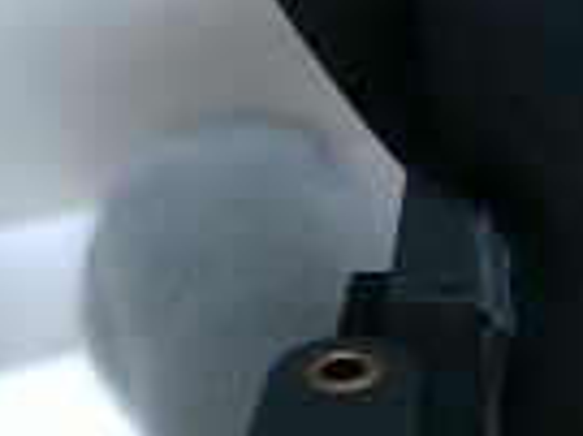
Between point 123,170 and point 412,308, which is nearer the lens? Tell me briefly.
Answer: Going with point 412,308.
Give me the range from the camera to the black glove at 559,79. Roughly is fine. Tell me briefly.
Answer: Roughly 0.09 metres.
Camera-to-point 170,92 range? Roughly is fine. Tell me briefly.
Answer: 0.28 metres, roughly.
